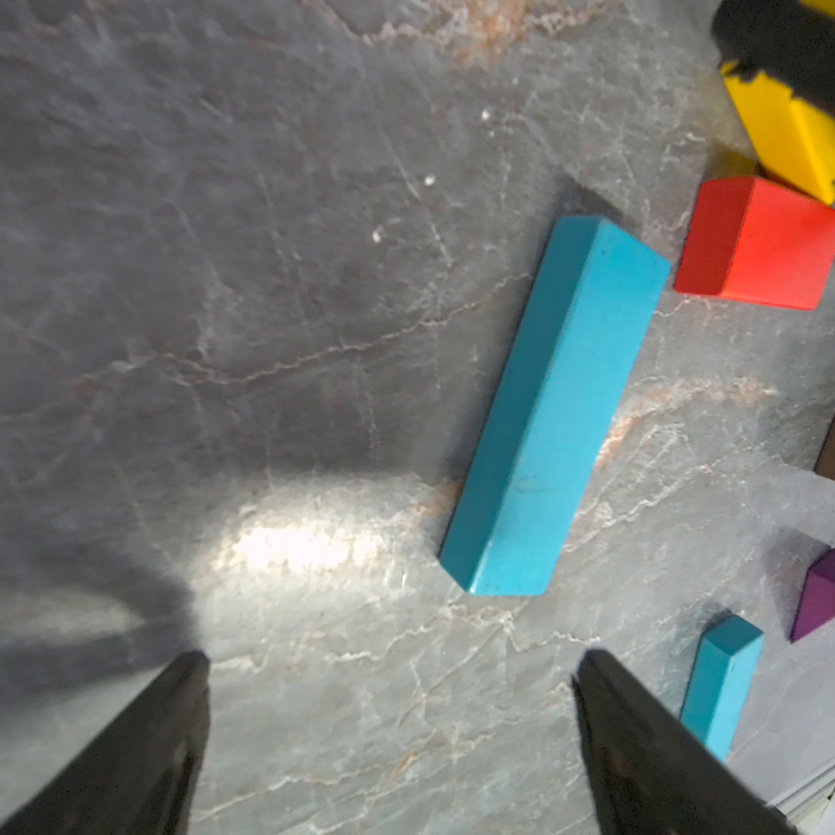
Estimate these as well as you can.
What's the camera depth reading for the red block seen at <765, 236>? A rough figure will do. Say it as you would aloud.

thirteen centimetres

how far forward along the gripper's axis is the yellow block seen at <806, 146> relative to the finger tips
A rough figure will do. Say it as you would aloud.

eight centimetres

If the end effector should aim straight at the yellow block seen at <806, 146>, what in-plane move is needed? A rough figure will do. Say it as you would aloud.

twelve centimetres right, nine centimetres up

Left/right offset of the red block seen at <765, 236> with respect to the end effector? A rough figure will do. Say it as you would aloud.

eleven centimetres right

